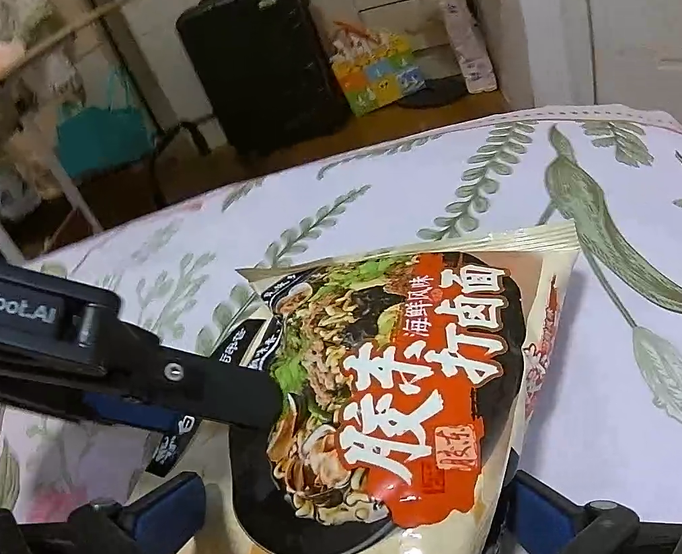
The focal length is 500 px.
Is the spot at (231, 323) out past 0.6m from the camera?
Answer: no
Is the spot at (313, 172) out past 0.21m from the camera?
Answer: yes
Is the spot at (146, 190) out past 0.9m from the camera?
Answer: yes
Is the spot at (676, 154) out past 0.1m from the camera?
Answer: yes
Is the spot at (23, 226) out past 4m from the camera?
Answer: no
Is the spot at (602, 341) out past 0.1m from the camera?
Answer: yes
